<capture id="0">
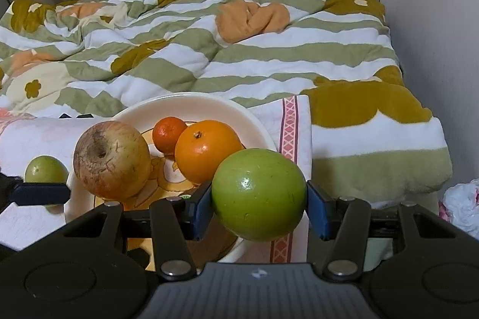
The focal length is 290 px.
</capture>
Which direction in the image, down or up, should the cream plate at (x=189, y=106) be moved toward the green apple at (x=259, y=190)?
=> down
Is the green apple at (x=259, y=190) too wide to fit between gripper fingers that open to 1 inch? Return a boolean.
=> true
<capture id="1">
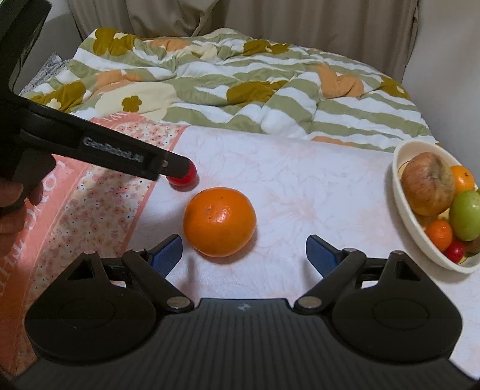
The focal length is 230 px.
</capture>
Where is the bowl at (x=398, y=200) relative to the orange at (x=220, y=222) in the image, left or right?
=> right
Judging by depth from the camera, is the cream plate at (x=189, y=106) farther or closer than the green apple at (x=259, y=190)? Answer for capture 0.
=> farther
